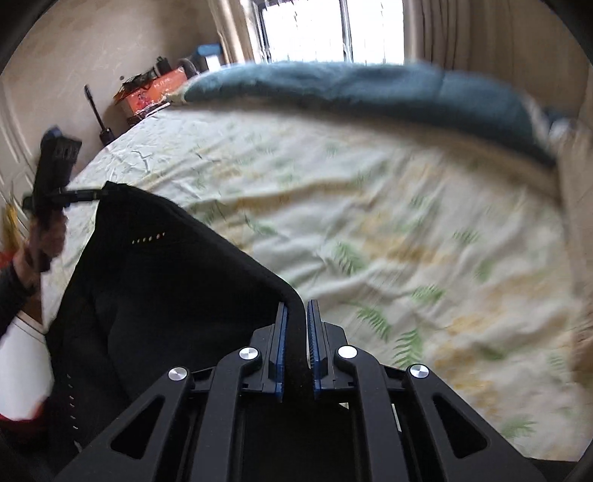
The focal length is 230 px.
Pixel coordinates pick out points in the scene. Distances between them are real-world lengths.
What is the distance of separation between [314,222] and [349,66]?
470mm

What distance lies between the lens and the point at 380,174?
29.9 centimetres

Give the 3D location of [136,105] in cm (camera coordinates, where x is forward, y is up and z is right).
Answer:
(118.2, 101.1, -117.4)

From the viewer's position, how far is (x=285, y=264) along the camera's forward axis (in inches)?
9.21

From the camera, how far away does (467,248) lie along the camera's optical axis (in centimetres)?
21.3

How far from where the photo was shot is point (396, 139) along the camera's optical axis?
1.157 ft

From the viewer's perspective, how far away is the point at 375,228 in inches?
9.76

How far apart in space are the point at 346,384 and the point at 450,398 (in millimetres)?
36

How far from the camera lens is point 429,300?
0.616 ft

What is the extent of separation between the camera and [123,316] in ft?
0.667

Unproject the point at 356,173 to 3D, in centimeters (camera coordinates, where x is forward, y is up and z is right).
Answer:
(30.3, 9.2, 8.2)

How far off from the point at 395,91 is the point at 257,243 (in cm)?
40.3

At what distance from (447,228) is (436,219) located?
0.060 ft

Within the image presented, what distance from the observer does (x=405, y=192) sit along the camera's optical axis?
0.904 feet

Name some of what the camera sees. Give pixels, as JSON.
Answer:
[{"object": "black pants", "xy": [163, 300]}]

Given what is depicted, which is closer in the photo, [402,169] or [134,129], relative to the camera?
[402,169]

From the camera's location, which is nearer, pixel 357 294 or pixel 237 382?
pixel 237 382

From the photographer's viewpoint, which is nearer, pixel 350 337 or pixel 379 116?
pixel 350 337
